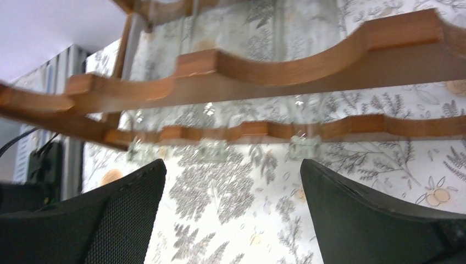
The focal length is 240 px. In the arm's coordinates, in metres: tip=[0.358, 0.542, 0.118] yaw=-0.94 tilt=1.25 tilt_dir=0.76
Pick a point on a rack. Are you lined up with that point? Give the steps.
Rack: at (405, 49)
Where the gripper would land, going straight down: (273, 186)
Gap right in the image ≈ 0.091 m
Gap up in the image ≈ 0.033 m
Image right, in the arm's axes = (cos(yaw), sin(yaw)) = (cos(-0.94), sin(-0.94)) = (0.590, -0.808)
Image up, in the arm's axes = (-sin(yaw), cos(yaw)) = (0.808, 0.590)
Move = gap right × image right + gap up × image up = 0.091 × (0.590, -0.808) + 0.033 × (0.808, 0.590) = (0.080, -0.054) m
Goal = tip + move = (0.358, 0.542) + (0.080, -0.054) = (0.438, 0.488) m
Length of the move = √(0.080² + (-0.054)²) = 0.097 m
Lined up (within 0.02 m)? 0.097 ≥ 0.02, so no
